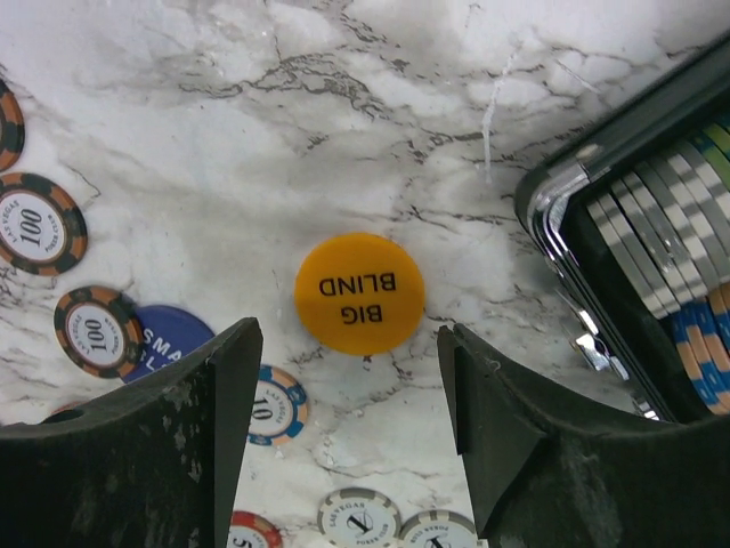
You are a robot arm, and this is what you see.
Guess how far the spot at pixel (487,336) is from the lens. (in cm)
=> 17.3
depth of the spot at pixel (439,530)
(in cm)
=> 21.1
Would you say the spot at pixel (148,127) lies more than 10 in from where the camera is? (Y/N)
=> N
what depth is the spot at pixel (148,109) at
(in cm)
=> 15.0
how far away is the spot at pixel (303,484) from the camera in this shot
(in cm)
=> 20.8
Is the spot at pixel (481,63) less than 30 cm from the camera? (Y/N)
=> Y
